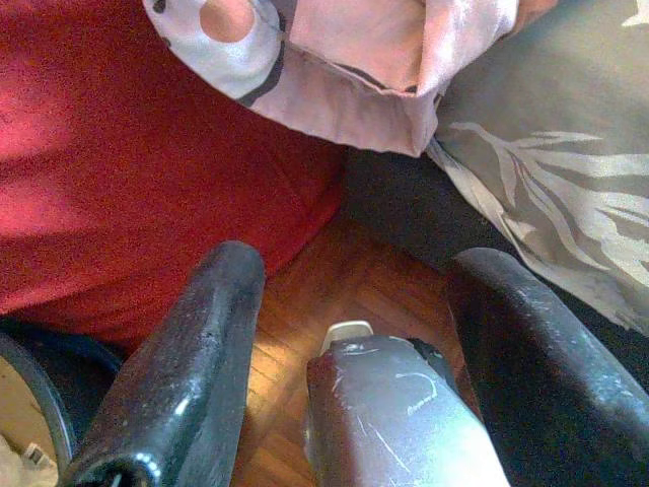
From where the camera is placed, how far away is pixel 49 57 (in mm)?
212

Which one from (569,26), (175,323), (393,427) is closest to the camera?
(175,323)

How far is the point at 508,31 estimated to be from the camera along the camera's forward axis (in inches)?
7.95

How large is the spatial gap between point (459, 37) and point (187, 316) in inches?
7.28

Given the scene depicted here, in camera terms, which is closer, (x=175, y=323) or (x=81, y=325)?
(x=175, y=323)

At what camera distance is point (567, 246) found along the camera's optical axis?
326mm

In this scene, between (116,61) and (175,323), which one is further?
(116,61)

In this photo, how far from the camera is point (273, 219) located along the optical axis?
0.505 metres

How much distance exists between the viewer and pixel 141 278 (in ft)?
1.244

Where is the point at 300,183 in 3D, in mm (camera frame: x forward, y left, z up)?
(513, 29, 73)

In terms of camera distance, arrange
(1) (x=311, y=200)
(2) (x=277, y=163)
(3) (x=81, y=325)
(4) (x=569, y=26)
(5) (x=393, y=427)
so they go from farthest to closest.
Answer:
(1) (x=311, y=200) → (2) (x=277, y=163) → (3) (x=81, y=325) → (4) (x=569, y=26) → (5) (x=393, y=427)

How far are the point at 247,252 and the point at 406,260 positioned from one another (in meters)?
0.532

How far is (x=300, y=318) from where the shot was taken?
0.589 m

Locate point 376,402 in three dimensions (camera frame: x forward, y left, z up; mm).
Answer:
(163, -21, -64)

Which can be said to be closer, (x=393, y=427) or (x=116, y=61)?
(x=393, y=427)

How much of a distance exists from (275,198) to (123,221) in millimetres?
196

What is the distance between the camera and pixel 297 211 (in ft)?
1.765

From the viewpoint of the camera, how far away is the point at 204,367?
0.198 ft

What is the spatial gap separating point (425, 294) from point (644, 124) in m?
0.395

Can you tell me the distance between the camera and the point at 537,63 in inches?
9.42

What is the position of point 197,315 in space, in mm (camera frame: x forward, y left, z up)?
(68, 21, -12)

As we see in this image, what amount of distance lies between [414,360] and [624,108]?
0.609ft

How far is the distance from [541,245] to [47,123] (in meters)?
0.369
